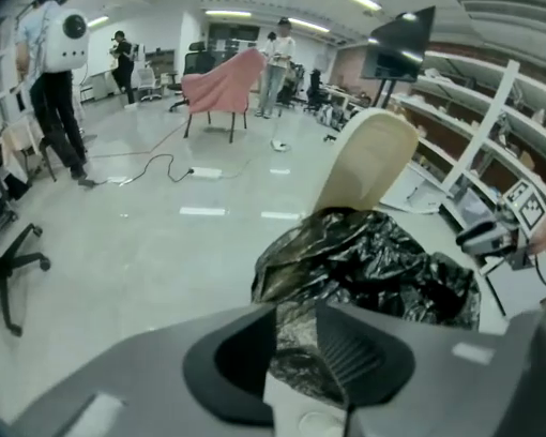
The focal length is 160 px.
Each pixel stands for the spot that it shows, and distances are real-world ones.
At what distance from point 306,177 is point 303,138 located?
1.079 m

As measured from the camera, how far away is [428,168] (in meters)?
1.935

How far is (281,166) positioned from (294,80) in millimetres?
3784

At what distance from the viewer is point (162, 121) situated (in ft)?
6.314

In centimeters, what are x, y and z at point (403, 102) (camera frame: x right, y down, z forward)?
(202.7, -193.2, 179.8)

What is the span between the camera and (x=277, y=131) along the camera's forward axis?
209.8 centimetres

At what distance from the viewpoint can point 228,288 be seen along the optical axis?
594 millimetres

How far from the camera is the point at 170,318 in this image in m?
0.477

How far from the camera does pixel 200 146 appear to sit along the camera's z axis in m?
1.429

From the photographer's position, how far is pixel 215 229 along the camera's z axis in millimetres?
785

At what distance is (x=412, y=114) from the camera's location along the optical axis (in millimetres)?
1930

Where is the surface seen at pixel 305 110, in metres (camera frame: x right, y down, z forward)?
(0.866, -3.101, 4.110)

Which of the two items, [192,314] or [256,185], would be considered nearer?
[192,314]

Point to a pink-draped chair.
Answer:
(224, 79)

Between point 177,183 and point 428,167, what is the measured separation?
3407 mm

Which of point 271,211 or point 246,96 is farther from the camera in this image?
point 246,96

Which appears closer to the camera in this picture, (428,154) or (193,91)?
(193,91)

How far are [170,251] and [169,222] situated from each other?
7.14 inches
